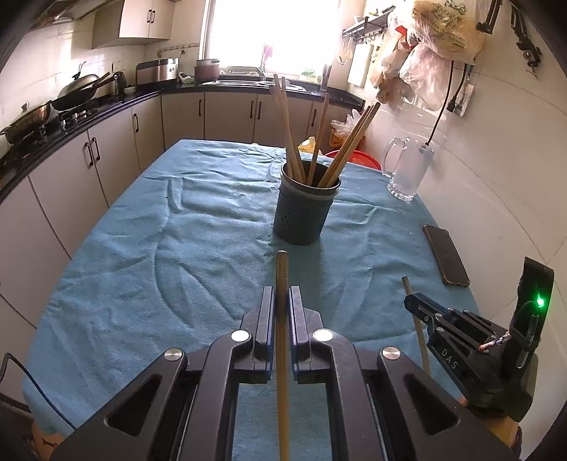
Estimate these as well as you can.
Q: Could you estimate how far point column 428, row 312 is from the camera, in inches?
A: Around 6.6 inches.
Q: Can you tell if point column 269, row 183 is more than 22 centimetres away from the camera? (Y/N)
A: Y
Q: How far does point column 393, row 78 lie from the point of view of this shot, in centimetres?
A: Close to 72.3 centimetres.
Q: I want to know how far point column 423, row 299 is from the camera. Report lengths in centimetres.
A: 18.8 centimetres or so.
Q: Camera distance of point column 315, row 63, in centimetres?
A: Point column 315, row 63 sits about 147.3 centimetres away.
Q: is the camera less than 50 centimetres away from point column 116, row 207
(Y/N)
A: Y
